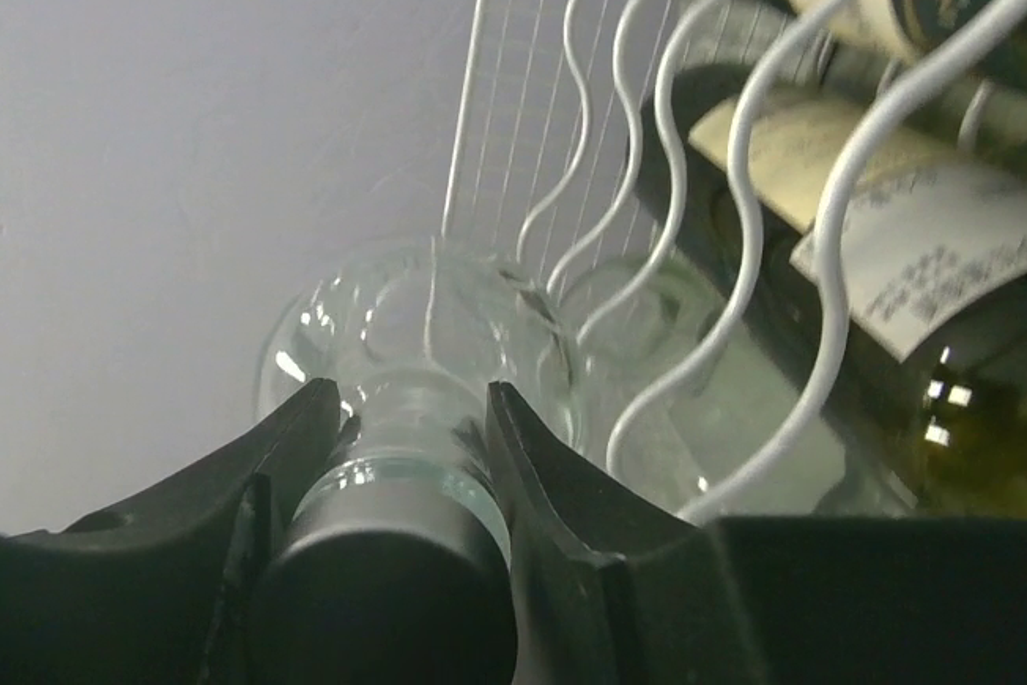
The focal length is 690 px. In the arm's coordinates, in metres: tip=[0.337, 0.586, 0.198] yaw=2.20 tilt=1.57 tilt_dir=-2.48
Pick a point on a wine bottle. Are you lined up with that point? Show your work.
Wine bottle: pixel (966, 378)
Where the gripper would land if it went straight down: (855, 425)
Offset right in the picture: about 0.029 m
Offset up in the picture: about -0.005 m, after correcting for the viewing angle (in raw pixels, the point is above the landing spot)
Picture right, in the arm's axes = (cos(yaw), sin(yaw)) = (cos(2.20), sin(2.20)) = (-0.589, 0.808)
Picture up, in the arm's axes = (-sin(yaw), cos(yaw)) = (-0.808, -0.589)
Move = offset right * picture right + offset up * picture up = 0.029 * (-0.589, 0.808) + (-0.005) * (-0.808, -0.589) = (-0.013, 0.026) m
Target = tip + move = (0.337, 0.586) + (-0.013, 0.026) = (0.324, 0.612) m
Length of the move = sqrt((-0.013)^2 + 0.026^2) = 0.029 m
Lined up (within 0.02 m)? 0.029 >= 0.02, so no
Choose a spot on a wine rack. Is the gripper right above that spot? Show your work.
Wine rack: pixel (599, 14)
Where the gripper would land if it went straight down: (855, 425)
Offset right in the picture: about -0.091 m
Offset up in the picture: about 0.359 m
Picture right, in the arm's axes = (cos(yaw), sin(yaw)) = (cos(2.20), sin(2.20)) = (-0.589, 0.808)
Picture up, in the arm's axes = (-sin(yaw), cos(yaw)) = (-0.808, -0.589)
Move = offset right * picture right + offset up * picture up = -0.091 * (-0.589, 0.808) + 0.359 * (-0.808, -0.589) = (-0.236, -0.285) m
Target = tip + move = (0.337, 0.586) + (-0.236, -0.285) = (0.101, 0.301) m
Length of the move = sqrt((-0.236)^2 + (-0.285)^2) = 0.370 m
Lined up (within 0.02 m)? 0.370 >= 0.02, so no
